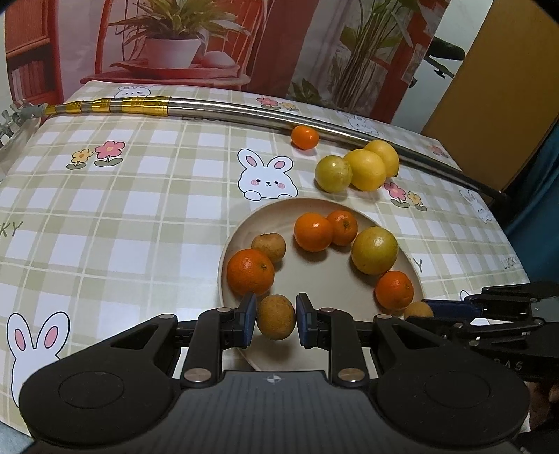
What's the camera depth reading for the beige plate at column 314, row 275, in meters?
The beige plate at column 314, row 275 sits 0.240 meters from the camera.
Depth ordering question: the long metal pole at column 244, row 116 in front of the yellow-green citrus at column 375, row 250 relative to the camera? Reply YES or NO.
NO.
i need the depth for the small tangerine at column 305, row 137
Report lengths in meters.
The distance from the camera to the small tangerine at column 305, row 137 is 0.355 meters.
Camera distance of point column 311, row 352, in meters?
From the viewpoint of this photo, point column 311, row 352 is 0.191 meters away.
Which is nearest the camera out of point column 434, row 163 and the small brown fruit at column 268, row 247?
Depth-wise, of point column 434, row 163 and the small brown fruit at column 268, row 247, the nearer is the small brown fruit at column 268, row 247.
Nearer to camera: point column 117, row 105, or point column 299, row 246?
Of point column 299, row 246 and point column 117, row 105, the one nearer the lens is point column 299, row 246.
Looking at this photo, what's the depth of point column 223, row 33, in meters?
Point column 223, row 33 appears at a camera distance of 0.490 meters.
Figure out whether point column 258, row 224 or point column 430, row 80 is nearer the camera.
Looking at point column 430, row 80 and point column 258, row 224, the camera sits closer to point column 258, row 224.
